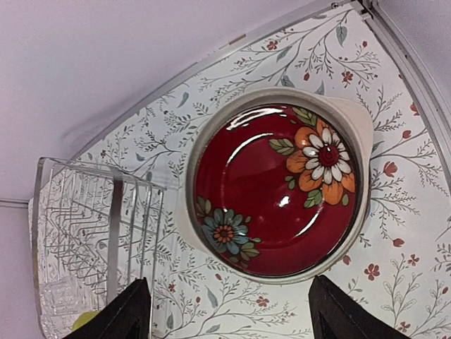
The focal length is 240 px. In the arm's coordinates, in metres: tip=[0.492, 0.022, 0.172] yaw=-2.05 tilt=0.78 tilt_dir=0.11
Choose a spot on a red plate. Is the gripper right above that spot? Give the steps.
Red plate: pixel (275, 186)
Going straight down, the gripper lands at: (295, 248)
Error right in the image ≈ -0.017 m
Error up in the image ≈ 0.057 m
Image right, in the arm's axes = (cos(yaw), sin(yaw)) = (cos(-2.05), sin(-2.05)) = (-0.461, -0.887)
Image up, in the arm's axes = (-sin(yaw), cos(yaw)) = (0.887, -0.461)
Move = error right · image right + error up · image up = -0.017 · (-0.461, -0.887) + 0.057 · (0.887, -0.461) = (0.058, -0.011) m
Target = tip + move = (0.492, 0.022) + (0.058, -0.011) = (0.550, 0.011) m
Distance to move = √(0.058² + (-0.011)²) = 0.059 m
Lined up (within 0.02 m)? 0.059 ≥ 0.02, so no
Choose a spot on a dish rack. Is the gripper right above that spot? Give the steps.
Dish rack: pixel (97, 212)
Going straight down, the gripper lands at: (295, 248)
Error right in the image ≈ -0.387 m
Error up in the image ≈ 0.035 m
Image right, in the arm's axes = (cos(yaw), sin(yaw)) = (cos(-2.05), sin(-2.05)) = (-0.461, -0.887)
Image up, in the arm's axes = (-sin(yaw), cos(yaw)) = (0.887, -0.461)
Move = error right · image right + error up · image up = -0.387 · (-0.461, -0.887) + 0.035 · (0.887, -0.461) = (0.209, 0.327) m
Target = tip + move = (0.492, 0.022) + (0.209, 0.327) = (0.701, 0.349) m
Distance to move = √(0.209² + 0.327²) = 0.388 m
Lined up (within 0.02 m)? 0.388 ≥ 0.02, so no
